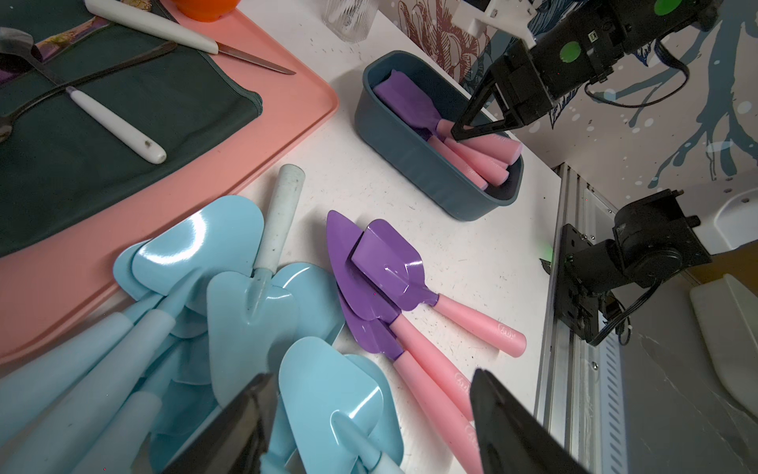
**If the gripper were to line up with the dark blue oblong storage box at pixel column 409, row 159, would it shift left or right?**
Relative to the gripper, the dark blue oblong storage box at pixel column 409, row 159 is on the right.

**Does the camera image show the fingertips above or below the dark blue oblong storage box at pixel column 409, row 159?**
The fingertips appear below the dark blue oblong storage box at pixel column 409, row 159 in the camera image.

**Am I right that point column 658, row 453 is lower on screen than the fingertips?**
Yes.

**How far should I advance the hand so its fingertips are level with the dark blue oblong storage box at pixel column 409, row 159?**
The remaining forward travel before the fingers are even with the dark blue oblong storage box at pixel column 409, row 159 is 0.275 m.

